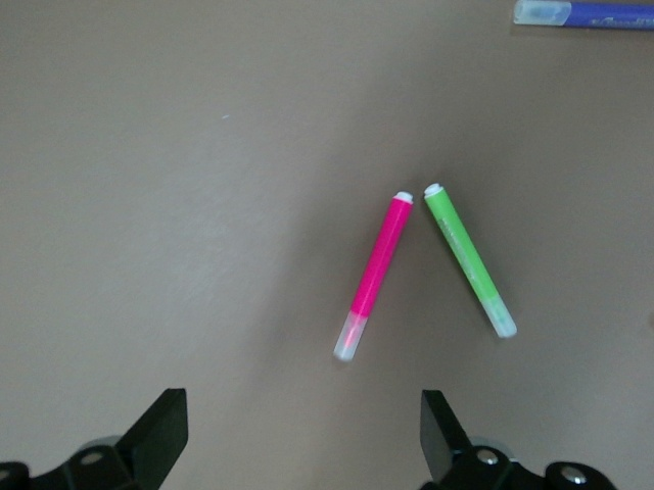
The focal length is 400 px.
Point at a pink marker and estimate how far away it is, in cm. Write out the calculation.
Pixel: (401, 206)
Opposite edges: (340, 360), (406, 192)
Apparent span = sqrt((406 - 340)^2 + (360 - 192)^2) = 180 px
Actual span ≈ 13.7 cm
Distance from the camera = focal length * actual span / apparent span = 400 * 13.7 / 180 = 30.4 cm
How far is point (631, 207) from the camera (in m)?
0.314
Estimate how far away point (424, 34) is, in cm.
28.8
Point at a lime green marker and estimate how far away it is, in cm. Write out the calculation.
Pixel: (436, 198)
Opposite edges: (430, 186), (509, 336)
Apparent span = sqrt((509 - 430)^2 + (336 - 186)^2) = 170 px
Actual span ≈ 13.4 cm
Distance from the camera = focal length * actual span / apparent span = 400 * 13.4 / 170 = 31.5 cm
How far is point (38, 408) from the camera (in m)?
0.297
